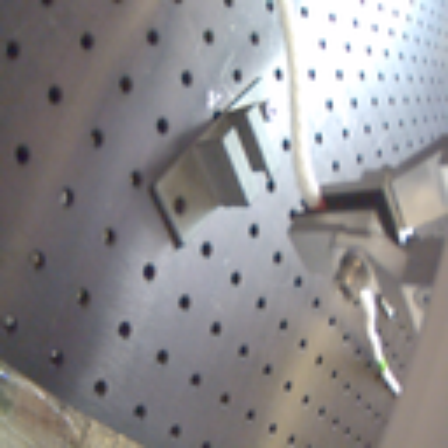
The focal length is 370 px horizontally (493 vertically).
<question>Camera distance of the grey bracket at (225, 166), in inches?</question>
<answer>Estimated at 6.9 in.</answer>
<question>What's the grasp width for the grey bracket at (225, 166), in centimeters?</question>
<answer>Around 3.5 cm across.</answer>
